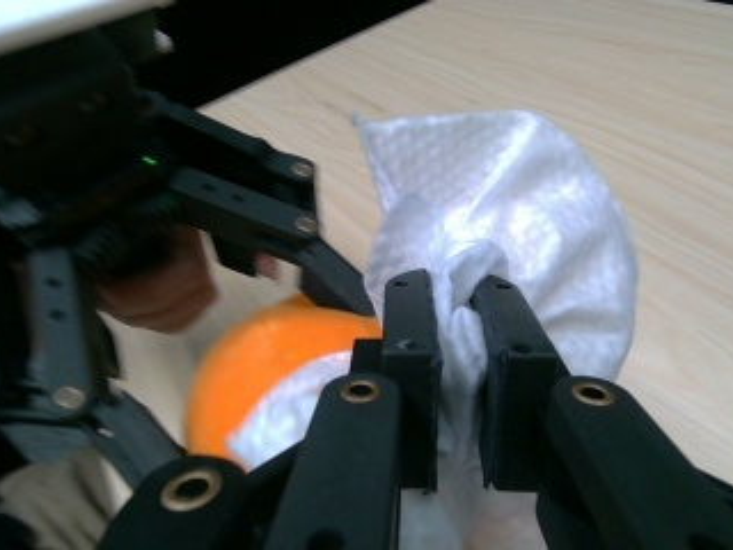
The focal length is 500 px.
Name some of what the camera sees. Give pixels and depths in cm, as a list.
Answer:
- toy (266, 367): 11.4 cm
- bunched tissue (509, 216): 10.6 cm

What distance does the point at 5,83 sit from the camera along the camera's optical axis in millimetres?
123

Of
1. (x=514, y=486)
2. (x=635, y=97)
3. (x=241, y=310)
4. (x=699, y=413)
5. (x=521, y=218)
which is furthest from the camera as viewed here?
(x=635, y=97)

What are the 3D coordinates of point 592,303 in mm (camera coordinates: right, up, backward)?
(48, -6, -102)

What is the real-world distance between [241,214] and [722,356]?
21.3cm

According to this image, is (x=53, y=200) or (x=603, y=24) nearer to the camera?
(x=53, y=200)

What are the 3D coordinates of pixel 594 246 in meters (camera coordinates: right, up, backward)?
(0.049, 0.006, -0.103)

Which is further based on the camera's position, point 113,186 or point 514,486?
point 113,186

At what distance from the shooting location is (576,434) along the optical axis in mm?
57

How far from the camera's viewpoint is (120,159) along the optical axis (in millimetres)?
160

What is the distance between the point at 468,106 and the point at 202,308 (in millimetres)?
294

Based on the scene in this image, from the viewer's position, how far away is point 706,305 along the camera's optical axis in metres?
0.231

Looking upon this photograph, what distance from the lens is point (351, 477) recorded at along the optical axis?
0.171 feet

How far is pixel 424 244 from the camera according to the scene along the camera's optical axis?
0.334 feet

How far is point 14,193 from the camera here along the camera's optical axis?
14.5 centimetres

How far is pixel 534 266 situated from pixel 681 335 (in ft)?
0.555

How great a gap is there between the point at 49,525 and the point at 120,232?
0.903 feet

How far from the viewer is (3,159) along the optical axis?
0.133 m
